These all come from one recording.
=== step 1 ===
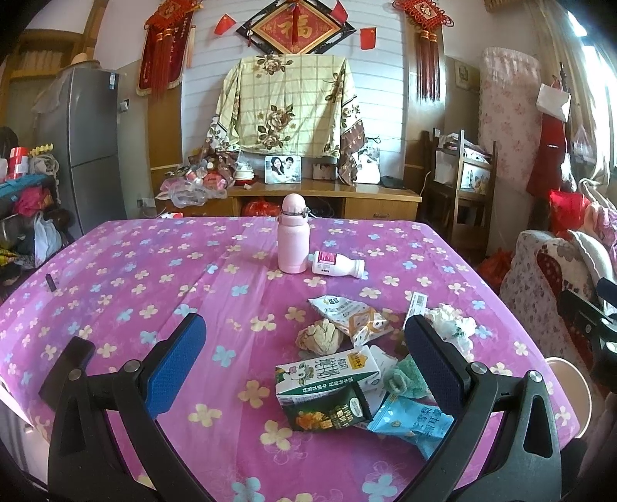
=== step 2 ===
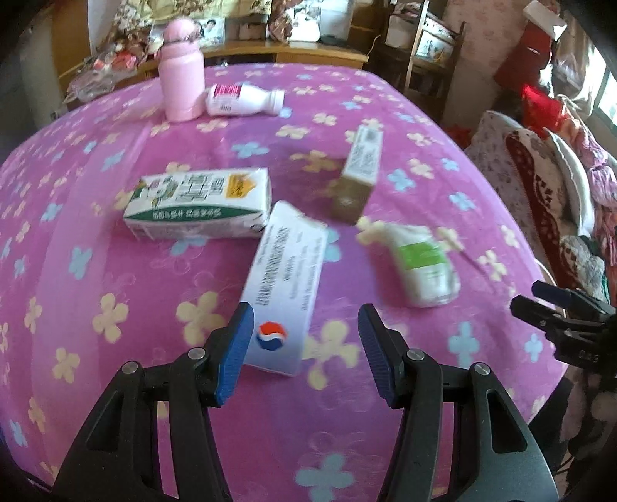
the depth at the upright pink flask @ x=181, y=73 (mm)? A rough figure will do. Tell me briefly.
223 millimeters, roughly.
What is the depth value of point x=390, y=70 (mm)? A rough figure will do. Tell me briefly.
1062 millimeters from the camera.
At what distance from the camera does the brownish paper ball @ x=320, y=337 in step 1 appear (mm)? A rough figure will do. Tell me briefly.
Approximately 309 millimeters.
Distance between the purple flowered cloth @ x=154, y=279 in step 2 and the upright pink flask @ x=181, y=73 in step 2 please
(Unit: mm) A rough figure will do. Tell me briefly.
The distance is about 276 millimeters.
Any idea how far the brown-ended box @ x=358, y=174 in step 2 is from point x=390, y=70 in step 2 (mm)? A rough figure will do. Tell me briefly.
Somewhere around 1452 millimeters.
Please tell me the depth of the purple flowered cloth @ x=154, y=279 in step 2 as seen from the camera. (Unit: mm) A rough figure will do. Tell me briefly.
Depth: 160 millimeters.
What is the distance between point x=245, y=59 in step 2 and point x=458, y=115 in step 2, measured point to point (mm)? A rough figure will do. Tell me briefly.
Somewhere around 1395 millimeters.
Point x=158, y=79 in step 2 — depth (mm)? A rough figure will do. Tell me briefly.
It's about 432 millimeters away.
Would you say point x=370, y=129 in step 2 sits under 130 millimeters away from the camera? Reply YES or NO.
NO
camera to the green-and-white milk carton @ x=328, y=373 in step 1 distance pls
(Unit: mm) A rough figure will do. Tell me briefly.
240 millimeters from the camera.
